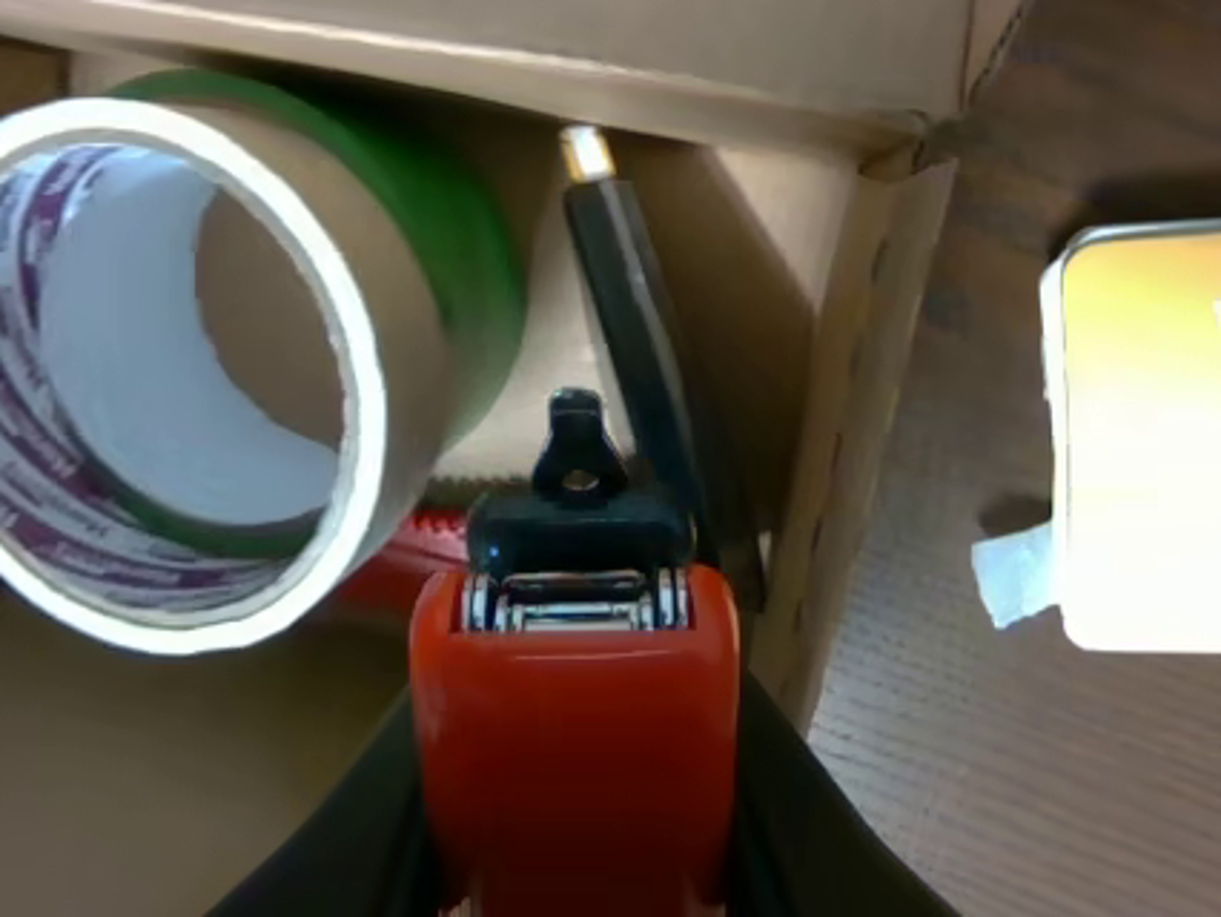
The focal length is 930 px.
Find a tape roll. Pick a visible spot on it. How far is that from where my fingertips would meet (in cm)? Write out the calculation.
Where the fingertips would meet: at (597, 739), depth ≈ 9.5 cm
Tape roll: at (170, 520), depth ≈ 17.7 cm
Forward = object depth - fingertip depth = 17.7 - 9.5 = 8.2 cm
Right of the fingertips ≈ -8.2 cm
Down from the fingertips ≈ -1.1 cm
Distance = √(forward² + right² + down²) = √(8.2² + (-8.2)² + (-1.1)²) = 11.6 cm
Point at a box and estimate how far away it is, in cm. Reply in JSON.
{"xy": [55, 775], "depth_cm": 17.6}
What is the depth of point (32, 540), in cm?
16.1
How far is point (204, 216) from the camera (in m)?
0.22
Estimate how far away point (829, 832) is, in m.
0.06
